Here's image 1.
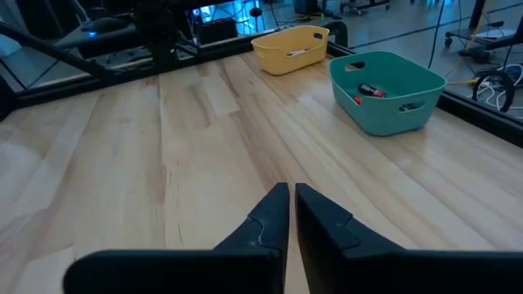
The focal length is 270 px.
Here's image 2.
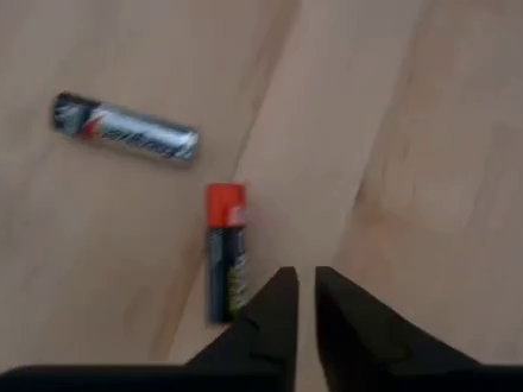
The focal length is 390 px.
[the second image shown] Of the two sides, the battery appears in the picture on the left.
